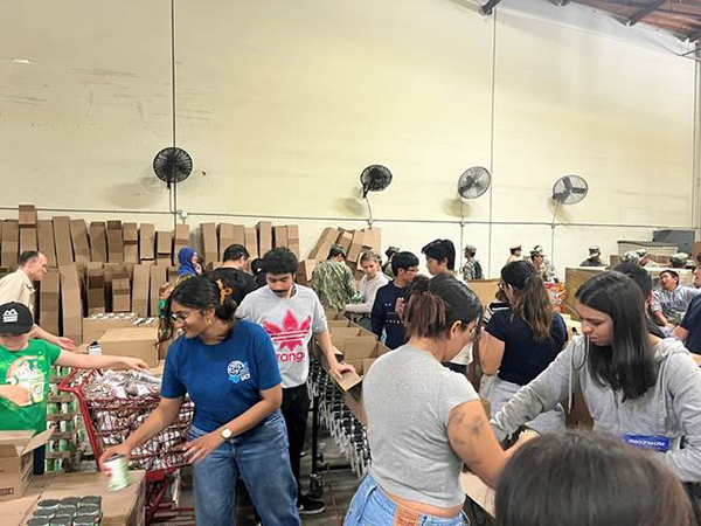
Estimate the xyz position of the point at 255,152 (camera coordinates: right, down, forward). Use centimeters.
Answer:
(-144, -167, 790)

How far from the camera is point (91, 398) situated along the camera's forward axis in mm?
2336

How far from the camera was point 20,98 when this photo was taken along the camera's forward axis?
691 centimetres

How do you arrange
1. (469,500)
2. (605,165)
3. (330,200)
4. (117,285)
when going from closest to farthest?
1. (469,500)
2. (117,285)
3. (330,200)
4. (605,165)

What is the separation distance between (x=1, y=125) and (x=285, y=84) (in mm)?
3890

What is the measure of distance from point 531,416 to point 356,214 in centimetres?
690

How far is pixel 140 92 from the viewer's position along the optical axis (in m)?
7.36

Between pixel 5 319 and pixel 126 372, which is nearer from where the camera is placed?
pixel 5 319

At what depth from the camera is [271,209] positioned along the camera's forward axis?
8.00m

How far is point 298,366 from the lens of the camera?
2.75m

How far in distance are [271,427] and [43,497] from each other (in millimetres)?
1023

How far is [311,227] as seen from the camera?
822cm

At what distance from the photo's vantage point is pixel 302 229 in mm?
8172

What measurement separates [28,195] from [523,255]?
795cm

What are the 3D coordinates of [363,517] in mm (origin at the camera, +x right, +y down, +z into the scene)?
(35, 668, 1374)

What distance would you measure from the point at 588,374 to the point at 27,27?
8076mm

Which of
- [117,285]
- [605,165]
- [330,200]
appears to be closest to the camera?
[117,285]

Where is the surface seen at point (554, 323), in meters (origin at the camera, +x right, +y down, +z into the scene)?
(0.89, 0.26, 2.29)

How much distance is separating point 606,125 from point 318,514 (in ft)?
32.3

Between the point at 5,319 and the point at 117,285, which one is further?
the point at 117,285

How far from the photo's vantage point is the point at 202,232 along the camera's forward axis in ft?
24.3

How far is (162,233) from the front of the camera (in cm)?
717

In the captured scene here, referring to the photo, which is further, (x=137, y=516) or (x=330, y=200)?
(x=330, y=200)
